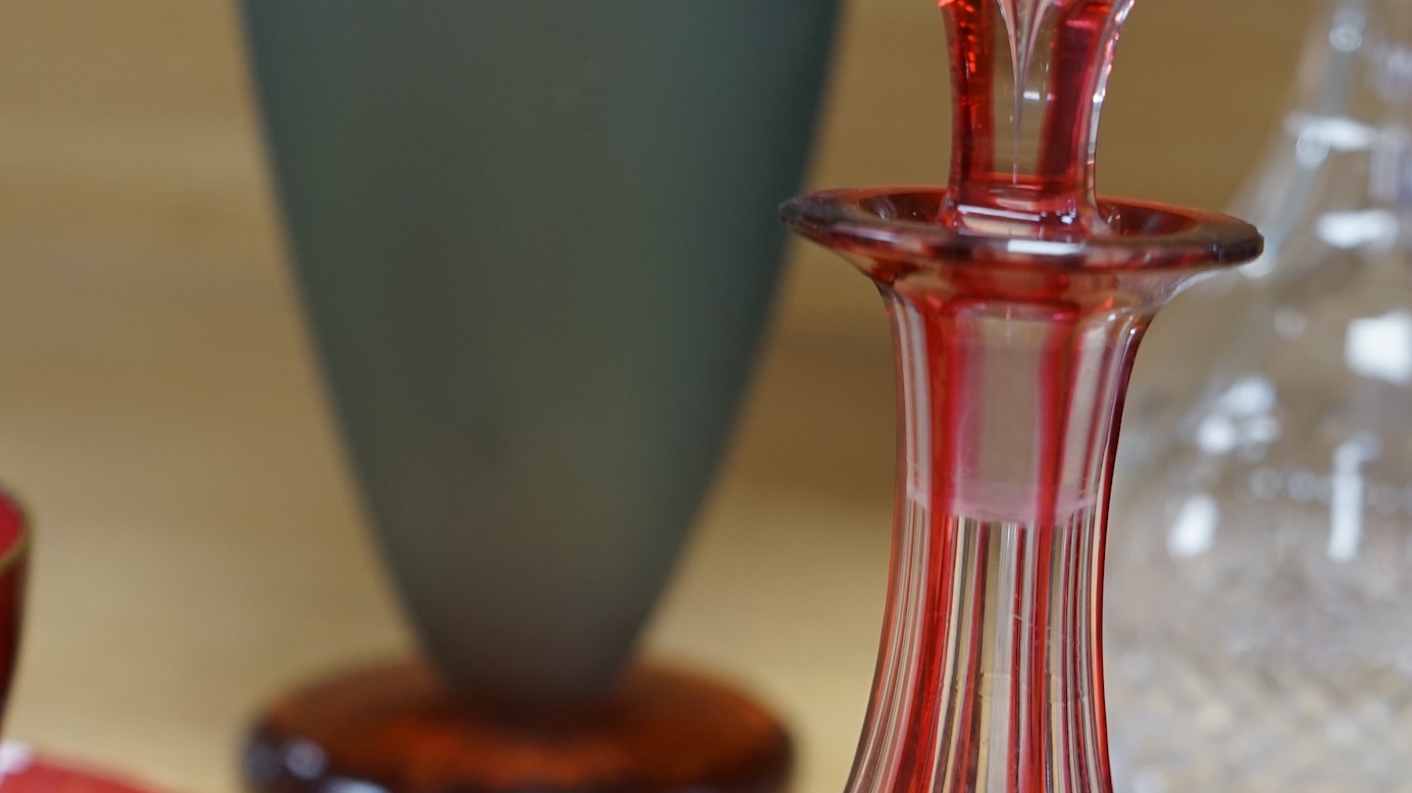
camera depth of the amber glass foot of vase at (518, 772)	67 centimetres
